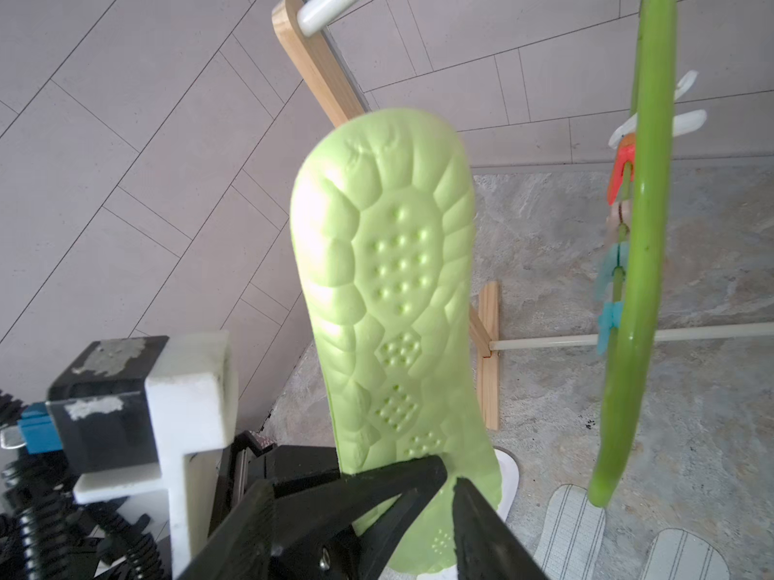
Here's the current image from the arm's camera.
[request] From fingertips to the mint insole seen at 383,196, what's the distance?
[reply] approx. 8.2 centimetres
